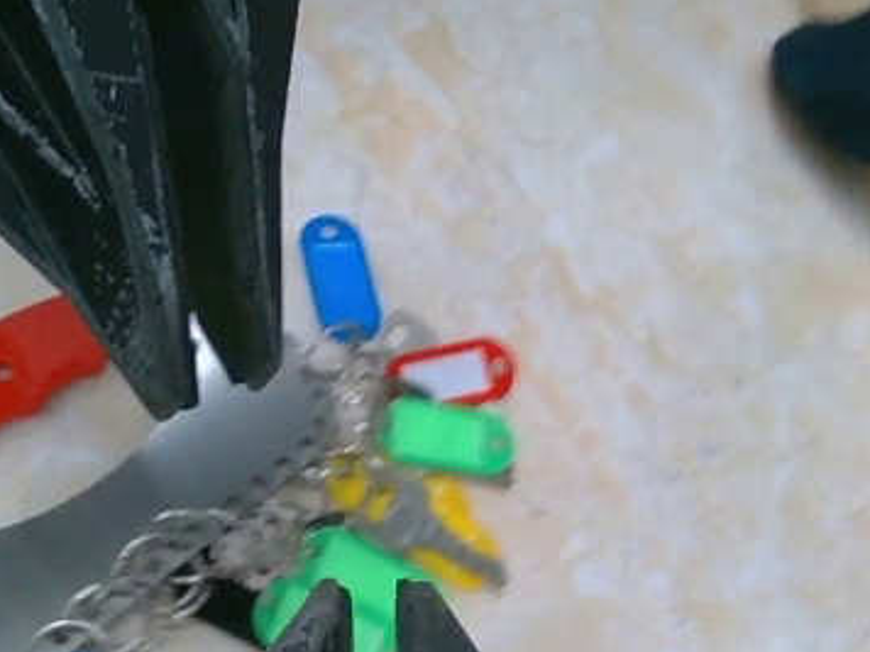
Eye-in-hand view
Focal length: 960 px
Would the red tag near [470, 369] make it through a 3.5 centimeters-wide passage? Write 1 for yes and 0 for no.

1

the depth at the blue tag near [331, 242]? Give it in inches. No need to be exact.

about 13 inches

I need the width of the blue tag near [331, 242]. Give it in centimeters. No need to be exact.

about 2 centimeters

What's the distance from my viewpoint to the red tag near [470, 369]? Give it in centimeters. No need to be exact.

about 33 centimeters

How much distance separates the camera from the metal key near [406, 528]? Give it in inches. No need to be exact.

about 12 inches

